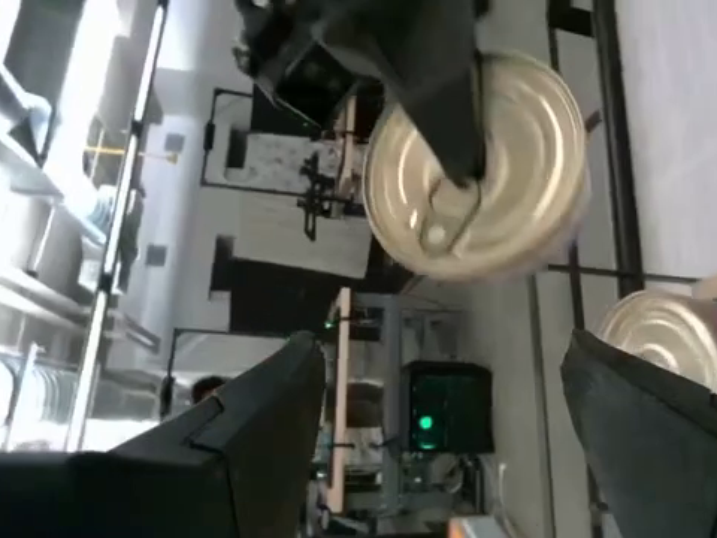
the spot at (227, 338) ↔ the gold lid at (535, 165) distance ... 3.9 m
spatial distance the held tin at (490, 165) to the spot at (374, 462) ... 2.9 m
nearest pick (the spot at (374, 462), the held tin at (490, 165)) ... the held tin at (490, 165)
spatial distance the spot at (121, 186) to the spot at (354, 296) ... 2.3 m
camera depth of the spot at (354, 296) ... 3.0 m
